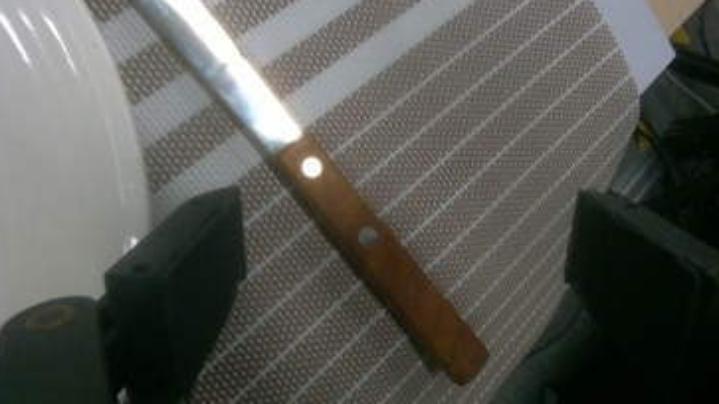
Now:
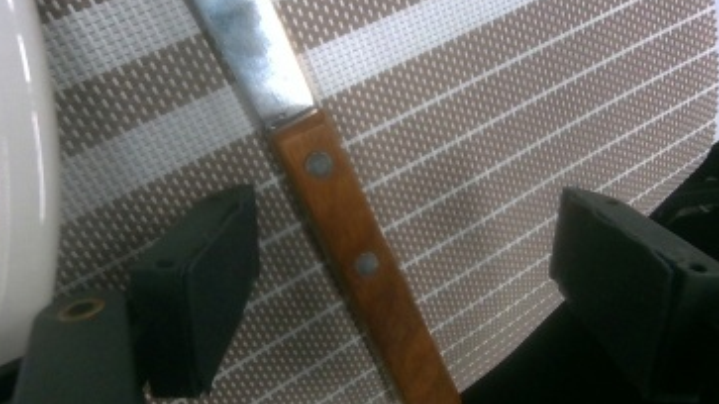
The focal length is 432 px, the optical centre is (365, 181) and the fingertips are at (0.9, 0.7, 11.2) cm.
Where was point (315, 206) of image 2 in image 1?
[318, 202]
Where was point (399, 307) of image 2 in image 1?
[404, 270]
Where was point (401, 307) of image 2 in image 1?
[406, 269]
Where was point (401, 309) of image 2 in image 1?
[407, 271]
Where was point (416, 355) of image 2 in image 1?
[432, 309]
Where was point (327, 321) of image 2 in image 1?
[354, 299]
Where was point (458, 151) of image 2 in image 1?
[420, 143]
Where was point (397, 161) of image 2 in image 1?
[373, 160]
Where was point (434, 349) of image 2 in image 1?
[448, 307]
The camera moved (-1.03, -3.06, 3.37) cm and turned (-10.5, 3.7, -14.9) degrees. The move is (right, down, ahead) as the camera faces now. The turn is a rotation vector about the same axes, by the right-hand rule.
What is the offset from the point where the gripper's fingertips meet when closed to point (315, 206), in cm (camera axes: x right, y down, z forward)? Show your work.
Same point in image 1: (318, 202)
Lens distortion: small
Corrected for the turn = (318, 202) rotated by (10.5, -3.7, 14.9) degrees = (296, 106)
Shift in y = 106 - 206 = -100 px
Pixels from centre = 106 - 181 = -75 px
Depth = (focal length * move down - pixels from centre * move ahead) / shift = (432 * (-3.06) - (-75) * 3.37) / (-100) = (-1321.92 - (-252.75)) / (-100) = -1069.17 / (-100) = 10.7 cm
Right of the camera = (x - centre x) * depth / focal length = (315 - 365) * 10.7 / 432 = -1.2 cm
Down from the camera = (y - centre y) * depth / focal length = (206 - 181) * 10.7 / 432 = 0.6 cm
Offset = (right, down, depth) - fingertips = (-1.2, 0.6, 10.7) - (0.9, 0.7, 11.2) = (-2.1, -0.1, -0.5) cm
Between the fingers? maybe
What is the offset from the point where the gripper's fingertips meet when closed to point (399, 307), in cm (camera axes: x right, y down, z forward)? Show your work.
Same point in image 1: (404, 270)
Lens distortion: small
Corrected for the turn = (404, 270) rotated by (10.5, -3.7, 14.9) degrees = (362, 194)
Shift in y = 194 - 307 = -113 px
Pixels from centre = 194 - 181 = 13 px
Depth = (focal length * move down - pixels from centre * move ahead) / shift = (432 * (-3.06) - 13 * 3.37) / (-113) = (-1321.92 - 43.81) / (-113) = -1365.73 / (-113) = 12.1 cm
Right of the camera = (x - centre x) * depth / focal length = (399 - 365) * 12.1 / 432 = 1.0 cm
Down from the camera = (y - centre y) * depth / focal length = (307 - 181) * 12.1 / 432 = 3.5 cm
Offset = (right, down, depth) - fingertips = (1.0, 3.5, 12.1) - (0.9, 0.7, 11.2) = (0.1, 2.8, 0.9) cm
Between the fingers? no
